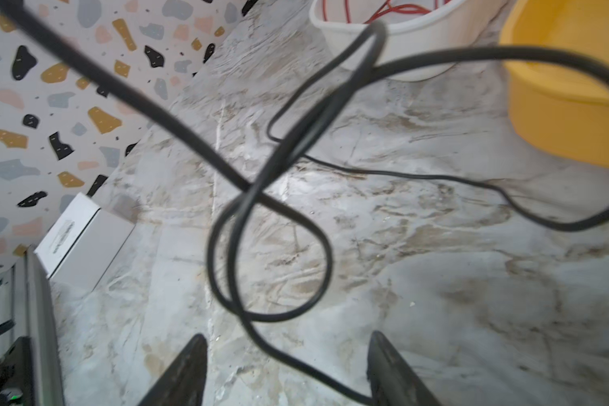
In the frame, is the yellow tub at (x=598, y=3) to the right or to the left of the white box at (x=82, y=242)?
1: left 2: right
2
The yellow tub at (x=598, y=3) is the target. Does the white box at (x=82, y=242) need to go farther from the camera or closer to it to reach it? Choose one.
1: closer 2: farther
1
If the robot picked up the white box at (x=82, y=242), which way would it have to carry it in the image to reach the yellow tub at (x=598, y=3), down or up?
1: down 2: up
2
